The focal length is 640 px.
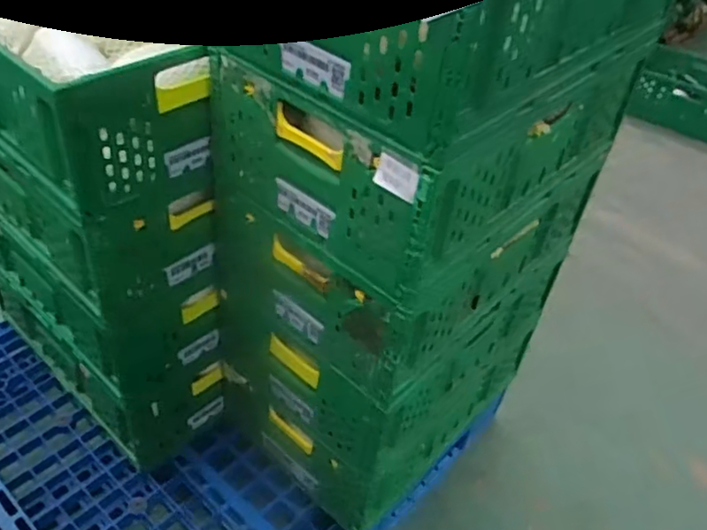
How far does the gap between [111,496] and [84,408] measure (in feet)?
0.684

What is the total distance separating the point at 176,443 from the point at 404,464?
0.492 metres

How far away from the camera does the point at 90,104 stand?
0.793 meters

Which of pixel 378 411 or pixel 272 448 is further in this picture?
pixel 272 448

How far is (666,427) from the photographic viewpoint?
191.5cm

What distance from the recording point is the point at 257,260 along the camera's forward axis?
1038 millimetres

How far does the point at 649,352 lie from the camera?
208.0 centimetres

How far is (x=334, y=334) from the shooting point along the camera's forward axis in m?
0.974

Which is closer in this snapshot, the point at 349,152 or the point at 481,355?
the point at 349,152

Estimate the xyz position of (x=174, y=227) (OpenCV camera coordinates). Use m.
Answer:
(-0.283, -0.059, 1.012)

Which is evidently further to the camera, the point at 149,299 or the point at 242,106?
the point at 149,299

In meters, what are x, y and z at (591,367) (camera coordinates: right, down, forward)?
(0.763, 0.330, 2.093)

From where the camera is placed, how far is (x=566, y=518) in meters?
1.497

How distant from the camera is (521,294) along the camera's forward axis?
1230 mm

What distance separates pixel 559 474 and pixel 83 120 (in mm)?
1290

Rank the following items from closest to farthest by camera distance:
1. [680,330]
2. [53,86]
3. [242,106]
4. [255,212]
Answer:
[53,86], [242,106], [255,212], [680,330]

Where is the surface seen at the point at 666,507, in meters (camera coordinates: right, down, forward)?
(0.853, 0.662, 1.779)

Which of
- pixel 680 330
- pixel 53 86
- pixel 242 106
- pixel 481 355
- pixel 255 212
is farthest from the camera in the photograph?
pixel 680 330

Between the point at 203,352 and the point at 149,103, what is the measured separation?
559 mm

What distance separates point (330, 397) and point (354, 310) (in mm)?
233

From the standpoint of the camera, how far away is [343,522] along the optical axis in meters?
1.251

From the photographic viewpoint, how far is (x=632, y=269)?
2275 millimetres

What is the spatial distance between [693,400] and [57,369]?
176.2cm
